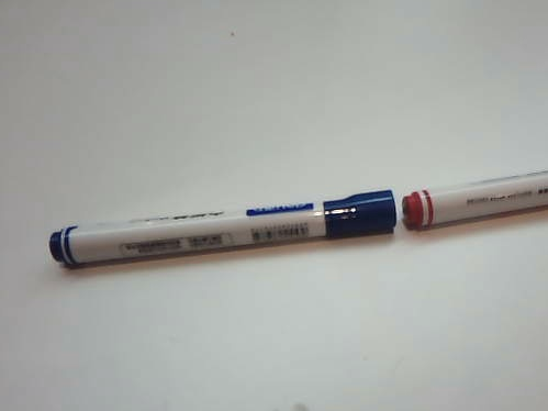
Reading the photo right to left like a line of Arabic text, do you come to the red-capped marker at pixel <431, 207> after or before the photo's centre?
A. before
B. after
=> A.
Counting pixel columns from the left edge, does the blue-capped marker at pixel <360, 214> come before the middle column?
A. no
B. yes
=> A.
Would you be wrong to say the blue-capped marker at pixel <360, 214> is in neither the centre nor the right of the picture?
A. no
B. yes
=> B.
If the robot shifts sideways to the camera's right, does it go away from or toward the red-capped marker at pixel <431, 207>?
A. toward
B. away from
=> A.
